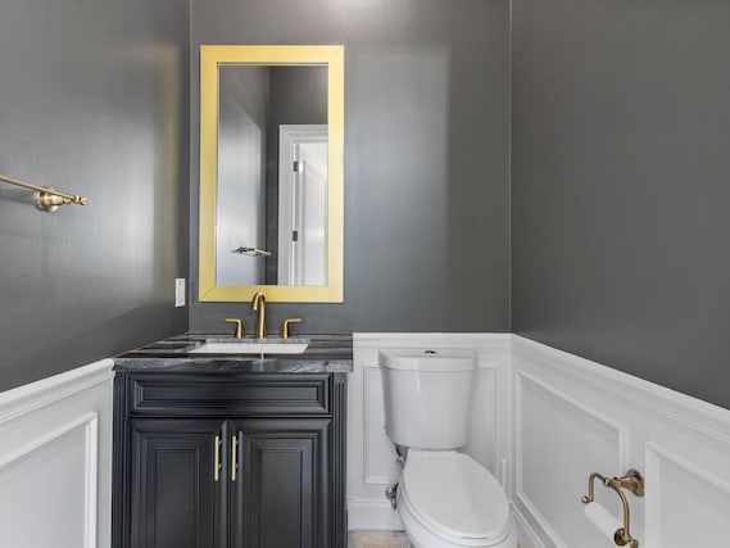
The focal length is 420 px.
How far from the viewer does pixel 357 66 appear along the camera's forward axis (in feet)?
6.01

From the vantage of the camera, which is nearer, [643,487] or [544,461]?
[643,487]

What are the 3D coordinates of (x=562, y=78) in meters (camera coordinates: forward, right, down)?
(1.42, 0.65, -0.65)

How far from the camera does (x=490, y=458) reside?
1846 millimetres

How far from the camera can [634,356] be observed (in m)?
1.06

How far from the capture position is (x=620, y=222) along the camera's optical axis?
44.1 inches

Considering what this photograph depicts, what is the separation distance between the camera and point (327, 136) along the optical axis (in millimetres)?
1820

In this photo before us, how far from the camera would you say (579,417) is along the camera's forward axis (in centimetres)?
130

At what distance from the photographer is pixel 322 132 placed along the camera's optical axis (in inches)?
71.7

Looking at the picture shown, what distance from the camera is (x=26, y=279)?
2.91ft

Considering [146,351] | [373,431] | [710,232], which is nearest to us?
[710,232]

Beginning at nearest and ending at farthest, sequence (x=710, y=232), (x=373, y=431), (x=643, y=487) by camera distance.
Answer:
(x=710, y=232) → (x=643, y=487) → (x=373, y=431)

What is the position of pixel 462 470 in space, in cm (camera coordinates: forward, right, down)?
(145, 33, 67)

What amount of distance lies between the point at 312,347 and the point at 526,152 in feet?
3.74

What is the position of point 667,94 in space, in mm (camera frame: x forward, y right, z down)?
(958, 671, -399)

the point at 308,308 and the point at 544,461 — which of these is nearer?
the point at 544,461

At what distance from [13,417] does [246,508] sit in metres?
0.66

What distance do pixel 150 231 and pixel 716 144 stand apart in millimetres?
1564

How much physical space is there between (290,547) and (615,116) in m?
1.51

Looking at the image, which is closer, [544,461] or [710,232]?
[710,232]

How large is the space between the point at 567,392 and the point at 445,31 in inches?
60.7

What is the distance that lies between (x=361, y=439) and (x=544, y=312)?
3.03ft

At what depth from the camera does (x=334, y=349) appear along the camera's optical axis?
1.42 m
